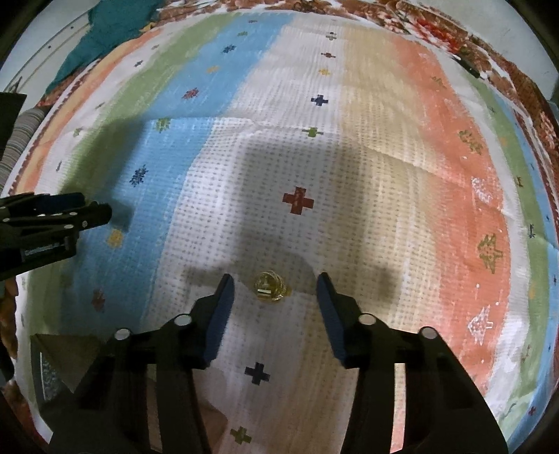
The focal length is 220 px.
farther from lens, point (123, 77) or point (256, 218): Point (123, 77).
point (177, 144) depth (from camera): 16.4 centimetres.
closer: point (124, 179) or point (191, 288): Point (191, 288).
point (226, 214) depth: 14.0 centimetres.
depth of point (226, 235): 13.6 centimetres.
spatial distance point (226, 235) to point (123, 77): 36.9 centimetres.
